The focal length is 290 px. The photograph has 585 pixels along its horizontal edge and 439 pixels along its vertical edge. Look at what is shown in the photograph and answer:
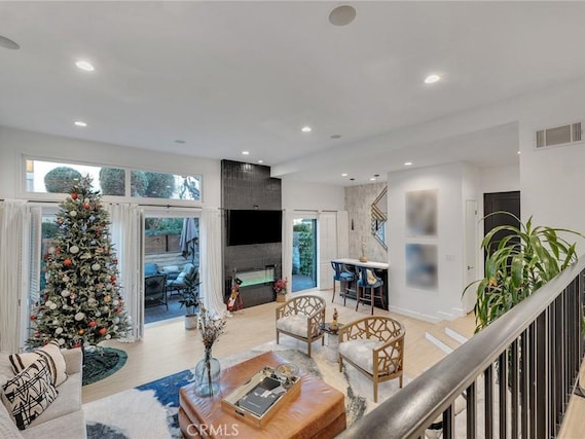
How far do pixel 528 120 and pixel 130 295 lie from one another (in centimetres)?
555

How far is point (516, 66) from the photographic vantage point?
238cm

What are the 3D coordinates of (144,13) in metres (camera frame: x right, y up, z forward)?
(-0.92, 1.27, 1.74)

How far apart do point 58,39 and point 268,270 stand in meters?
5.10

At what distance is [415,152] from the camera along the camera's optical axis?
411cm

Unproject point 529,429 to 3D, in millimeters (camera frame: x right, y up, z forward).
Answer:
(925, -818, 1138)

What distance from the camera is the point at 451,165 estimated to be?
4.90m

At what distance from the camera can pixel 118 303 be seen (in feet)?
11.9

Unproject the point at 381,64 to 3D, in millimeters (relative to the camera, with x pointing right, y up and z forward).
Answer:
(722, 1257, 2332)

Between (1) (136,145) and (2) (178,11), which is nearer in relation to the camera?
(2) (178,11)

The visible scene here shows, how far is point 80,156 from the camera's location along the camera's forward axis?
418cm

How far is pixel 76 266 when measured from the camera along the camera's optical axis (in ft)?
11.0

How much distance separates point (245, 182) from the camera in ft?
19.3

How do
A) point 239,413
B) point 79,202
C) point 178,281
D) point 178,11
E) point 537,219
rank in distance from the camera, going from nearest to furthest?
point 178,11 → point 239,413 → point 537,219 → point 79,202 → point 178,281

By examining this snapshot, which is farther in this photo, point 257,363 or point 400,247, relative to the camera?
point 400,247

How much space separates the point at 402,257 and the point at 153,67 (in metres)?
5.05

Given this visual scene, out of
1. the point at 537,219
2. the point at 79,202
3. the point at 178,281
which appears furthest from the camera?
the point at 178,281

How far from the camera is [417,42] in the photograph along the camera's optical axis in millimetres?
2069

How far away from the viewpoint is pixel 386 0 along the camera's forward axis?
66.4 inches

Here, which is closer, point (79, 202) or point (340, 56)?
point (340, 56)

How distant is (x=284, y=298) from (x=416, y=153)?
399cm

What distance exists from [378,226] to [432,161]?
103 inches

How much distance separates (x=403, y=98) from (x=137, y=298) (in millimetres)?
4621
